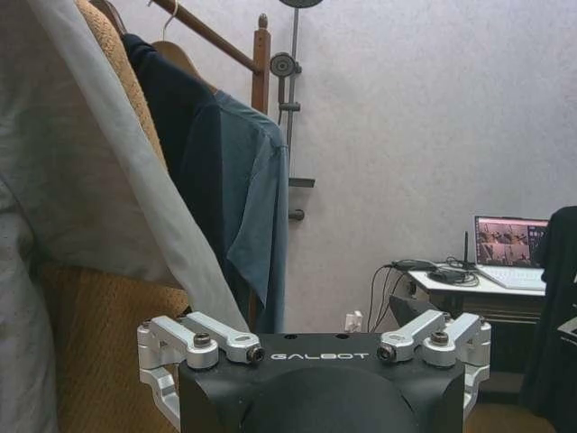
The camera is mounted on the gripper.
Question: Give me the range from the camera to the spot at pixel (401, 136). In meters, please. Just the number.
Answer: 1.81

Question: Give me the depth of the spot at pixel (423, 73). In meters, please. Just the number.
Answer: 1.78

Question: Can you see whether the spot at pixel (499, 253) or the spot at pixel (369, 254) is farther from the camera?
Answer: spot at pixel (369, 254)

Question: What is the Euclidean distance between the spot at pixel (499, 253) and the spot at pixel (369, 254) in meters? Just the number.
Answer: 0.61

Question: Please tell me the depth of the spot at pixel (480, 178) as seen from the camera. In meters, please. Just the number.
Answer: 1.82

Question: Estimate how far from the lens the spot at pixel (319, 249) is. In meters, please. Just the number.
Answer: 1.88

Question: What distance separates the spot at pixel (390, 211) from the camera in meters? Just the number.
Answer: 1.85

